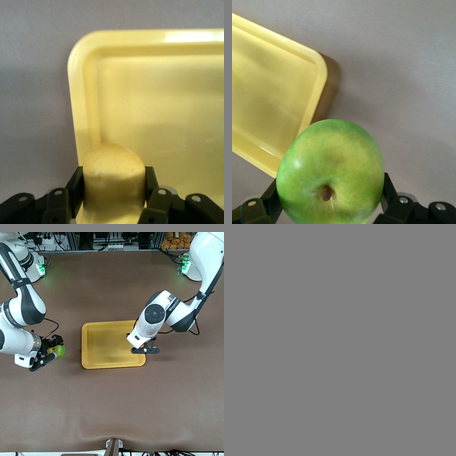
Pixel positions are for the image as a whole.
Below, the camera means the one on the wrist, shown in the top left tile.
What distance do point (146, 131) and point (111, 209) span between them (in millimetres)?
124

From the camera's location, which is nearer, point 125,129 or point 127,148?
point 127,148

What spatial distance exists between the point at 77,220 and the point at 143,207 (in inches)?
2.07

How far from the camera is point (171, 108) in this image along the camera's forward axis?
23.2 cm

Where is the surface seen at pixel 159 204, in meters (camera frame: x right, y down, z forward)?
(0.026, 0.052, 0.101)

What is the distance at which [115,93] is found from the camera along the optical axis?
9.01 inches

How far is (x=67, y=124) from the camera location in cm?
24.2

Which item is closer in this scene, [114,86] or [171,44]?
[171,44]

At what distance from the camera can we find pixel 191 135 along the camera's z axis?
241 mm

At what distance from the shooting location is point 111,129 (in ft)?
0.787

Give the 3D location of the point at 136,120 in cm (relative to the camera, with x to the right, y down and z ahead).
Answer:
(3.1, 1.0, 23.6)

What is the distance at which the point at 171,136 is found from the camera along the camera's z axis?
0.241m

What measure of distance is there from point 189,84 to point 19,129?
220 millimetres

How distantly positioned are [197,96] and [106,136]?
12.6cm

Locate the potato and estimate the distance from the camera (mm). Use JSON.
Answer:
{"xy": [113, 181], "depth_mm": 134}

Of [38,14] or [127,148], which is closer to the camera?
[127,148]

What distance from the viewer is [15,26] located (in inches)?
8.31

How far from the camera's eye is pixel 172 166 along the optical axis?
25.2 centimetres
